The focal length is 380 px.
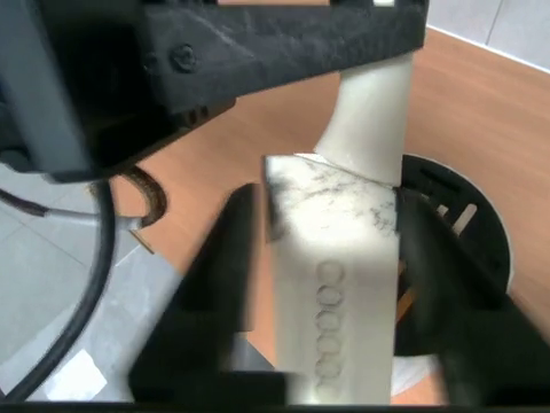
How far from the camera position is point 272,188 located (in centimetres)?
11.9

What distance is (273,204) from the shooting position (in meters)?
0.118

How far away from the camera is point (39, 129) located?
9.5 cm

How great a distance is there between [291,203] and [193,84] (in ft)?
0.147

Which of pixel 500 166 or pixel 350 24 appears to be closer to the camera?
pixel 350 24

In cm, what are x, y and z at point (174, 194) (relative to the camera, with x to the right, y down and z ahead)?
(-14.7, -1.8, 56.6)

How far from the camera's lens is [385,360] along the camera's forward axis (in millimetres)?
122

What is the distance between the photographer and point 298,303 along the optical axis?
0.120 meters

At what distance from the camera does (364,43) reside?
101mm

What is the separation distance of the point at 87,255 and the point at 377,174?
4.403ft

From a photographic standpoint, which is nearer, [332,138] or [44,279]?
[332,138]

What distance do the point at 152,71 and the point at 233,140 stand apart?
0.509 meters

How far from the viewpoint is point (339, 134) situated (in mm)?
113

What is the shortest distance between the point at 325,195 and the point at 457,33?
0.701m

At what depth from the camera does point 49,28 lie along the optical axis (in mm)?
85

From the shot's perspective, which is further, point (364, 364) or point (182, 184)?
point (182, 184)

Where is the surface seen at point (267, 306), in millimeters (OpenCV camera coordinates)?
(-8, 118, 445)
